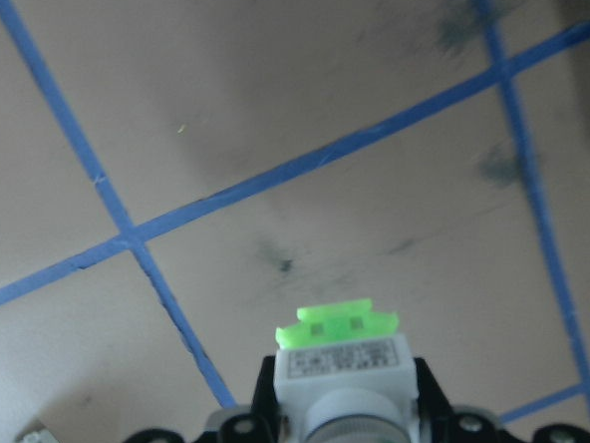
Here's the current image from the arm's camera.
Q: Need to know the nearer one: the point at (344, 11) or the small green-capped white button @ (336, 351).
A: The small green-capped white button @ (336, 351)
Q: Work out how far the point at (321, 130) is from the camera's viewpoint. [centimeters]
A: 27.4 cm
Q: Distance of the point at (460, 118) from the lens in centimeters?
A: 27.4 cm
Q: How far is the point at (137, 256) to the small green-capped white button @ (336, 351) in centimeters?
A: 19.7 cm
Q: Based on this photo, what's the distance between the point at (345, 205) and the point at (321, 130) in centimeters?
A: 4.9 cm
